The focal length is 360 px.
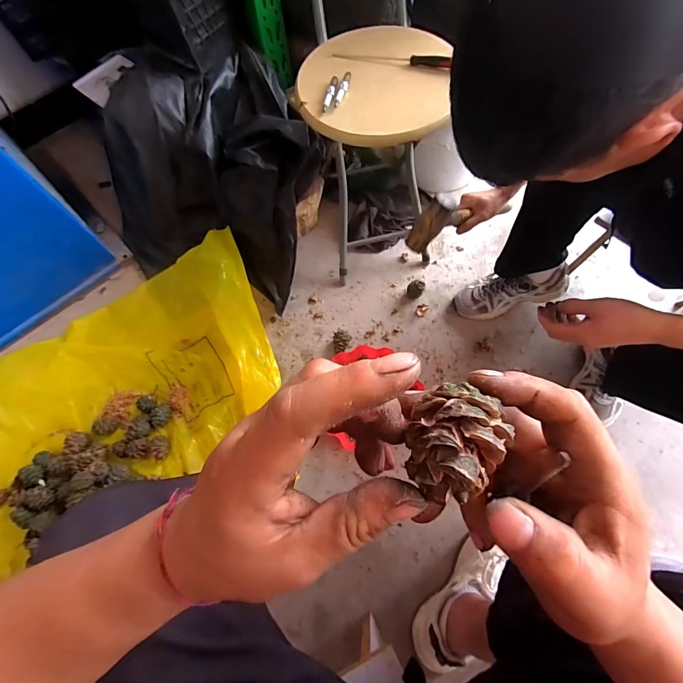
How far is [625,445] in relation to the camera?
0.786m

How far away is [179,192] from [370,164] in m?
0.536

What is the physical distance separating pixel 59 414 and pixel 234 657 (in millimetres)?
761

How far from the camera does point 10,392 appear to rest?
81.0 centimetres

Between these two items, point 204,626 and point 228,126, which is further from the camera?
point 228,126

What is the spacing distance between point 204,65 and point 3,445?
1015 mm

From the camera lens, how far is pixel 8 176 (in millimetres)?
702

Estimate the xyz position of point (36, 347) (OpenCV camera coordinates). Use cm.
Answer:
(-72.7, 1.4, 85.3)

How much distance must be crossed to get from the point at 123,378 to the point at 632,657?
961 millimetres

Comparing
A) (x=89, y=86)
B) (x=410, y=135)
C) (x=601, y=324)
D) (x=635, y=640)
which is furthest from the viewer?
(x=89, y=86)

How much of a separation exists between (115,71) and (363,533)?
1.281 metres

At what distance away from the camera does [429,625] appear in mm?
612

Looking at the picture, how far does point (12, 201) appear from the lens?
0.740 metres

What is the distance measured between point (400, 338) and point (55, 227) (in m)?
0.855

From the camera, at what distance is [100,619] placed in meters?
0.181

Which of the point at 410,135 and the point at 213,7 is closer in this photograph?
the point at 410,135

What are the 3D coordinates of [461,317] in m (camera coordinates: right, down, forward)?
(0.297, -0.059, 0.890)

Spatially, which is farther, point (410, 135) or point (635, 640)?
point (410, 135)

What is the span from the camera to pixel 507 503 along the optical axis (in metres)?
0.146

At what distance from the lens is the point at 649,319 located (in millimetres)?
410

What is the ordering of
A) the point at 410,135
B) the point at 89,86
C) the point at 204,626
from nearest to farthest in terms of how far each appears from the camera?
the point at 204,626 → the point at 410,135 → the point at 89,86

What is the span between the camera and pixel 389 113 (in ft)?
1.858

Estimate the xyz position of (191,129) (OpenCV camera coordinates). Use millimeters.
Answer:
(-376, -532, 900)
